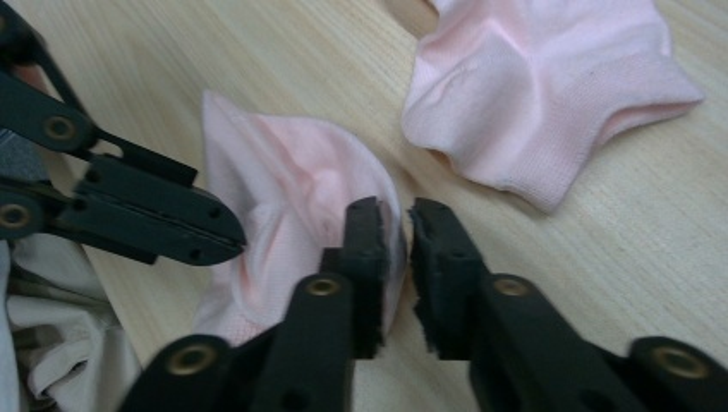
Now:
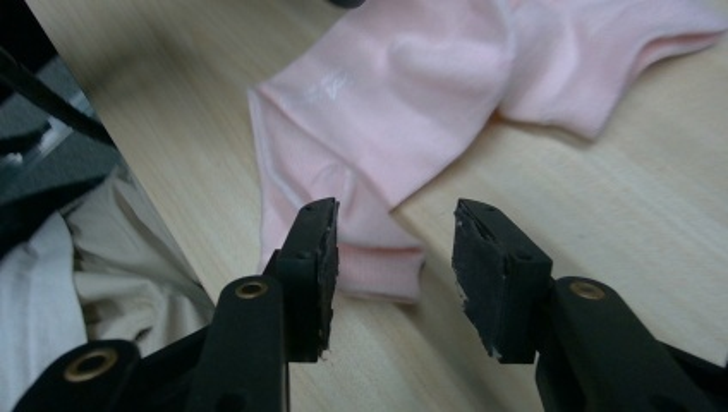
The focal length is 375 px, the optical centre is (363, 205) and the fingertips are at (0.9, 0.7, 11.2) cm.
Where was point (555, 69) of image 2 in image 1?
[516, 129]
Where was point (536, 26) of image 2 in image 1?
[500, 77]
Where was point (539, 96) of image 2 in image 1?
[497, 159]
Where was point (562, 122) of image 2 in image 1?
[518, 191]
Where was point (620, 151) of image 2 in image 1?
[579, 226]
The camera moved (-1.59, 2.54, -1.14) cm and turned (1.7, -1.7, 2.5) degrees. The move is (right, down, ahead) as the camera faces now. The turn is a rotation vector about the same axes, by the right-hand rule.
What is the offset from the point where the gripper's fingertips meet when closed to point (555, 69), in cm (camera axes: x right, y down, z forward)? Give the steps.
In image 1: (516, 129)
Lens distortion: small
With the camera's turn undone = (516, 129) rotated by (-1.7, 1.7, -2.5) degrees = (525, 133)
Parallax in y = 133 - 69 = 64 px
Pixels from centre = 133 - 205 = -72 px
Depth = (focal length · move down - pixels from centre · move ahead) / parallax = (375 · 2.54 - (-72) · (-1.14)) / 64 = (952.5 - 82.08) / 64 = 870.42 / 64 = 13.6 cm
Right of the camera = (x - centre x) · depth / focal length = (555 - 363) · 13.6 / 375 = 7.0 cm
Down from the camera = (y - centre y) · depth / focal length = (69 - 205) · 13.6 / 375 = -4.9 cm
Offset = (right, down, depth) - fingertips = (7.0, -4.9, 13.6) - (0.9, 0.7, 11.2) = (6.1, -5.6, 2.4) cm
If I closed now, would that point be between the fingertips? no
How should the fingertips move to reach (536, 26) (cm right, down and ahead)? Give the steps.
In image 1: (500, 77)
Lens distortion: small
With the camera's turn undone = (500, 77) rotated by (-1.7, 1.7, -2.5) degrees = (506, 82)
Parallax in y = 82 - 26 = 56 px
Pixels from centre = 82 - 205 = -123 px
Depth = (focal length · move down - pixels from centre · move ahead) / parallax = (375 · 2.54 - (-123) · (-1.14)) / 56 = (952.5 - 140.22) / 56 = 812.28 / 56 = 14.5 cm
Right of the camera = (x - centre x) · depth / focal length = (536 - 363) · 14.5 / 375 = 6.7 cm
Down from the camera = (y - centre y) · depth / focal length = (26 - 205) · 14.5 / 375 = -6.9 cm
Offset = (right, down, depth) - fingertips = (6.7, -6.9, 14.5) - (0.9, 0.7, 11.2) = (5.8, -7.6, 3.3) cm
If I closed now, would that point be between the fingertips? no
